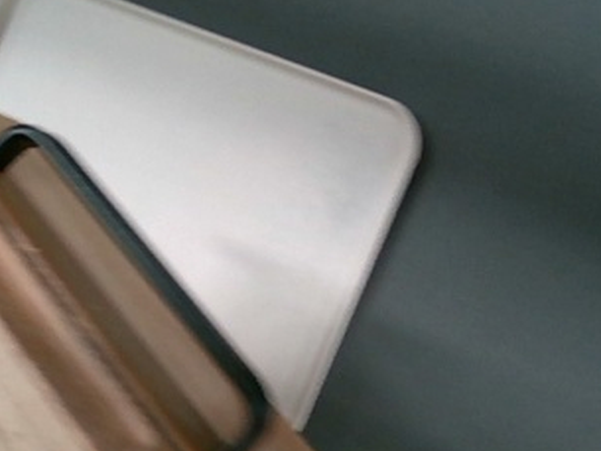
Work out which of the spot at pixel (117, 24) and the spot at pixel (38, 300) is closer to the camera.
the spot at pixel (38, 300)

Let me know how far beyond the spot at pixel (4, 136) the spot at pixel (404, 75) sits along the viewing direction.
271 millimetres

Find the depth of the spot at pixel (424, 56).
536 millimetres

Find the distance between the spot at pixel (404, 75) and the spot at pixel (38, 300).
376 millimetres

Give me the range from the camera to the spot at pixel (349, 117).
549 millimetres

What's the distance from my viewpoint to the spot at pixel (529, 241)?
503 millimetres

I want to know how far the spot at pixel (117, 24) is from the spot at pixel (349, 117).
208 millimetres

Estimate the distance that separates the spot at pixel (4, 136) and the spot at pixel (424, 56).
340 millimetres

